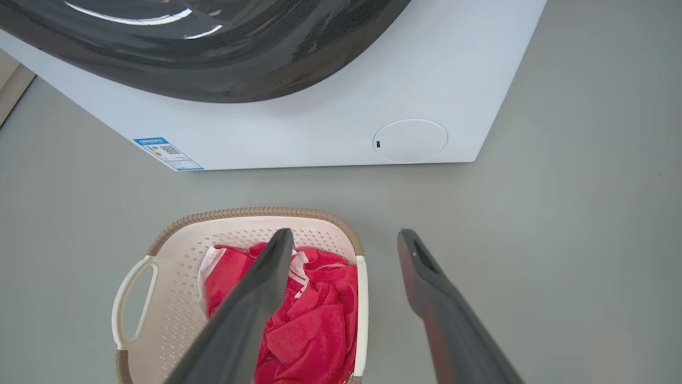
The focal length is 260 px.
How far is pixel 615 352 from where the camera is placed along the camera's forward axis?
0.864 feet

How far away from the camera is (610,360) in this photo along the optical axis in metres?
0.263

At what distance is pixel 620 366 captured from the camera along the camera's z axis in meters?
0.260
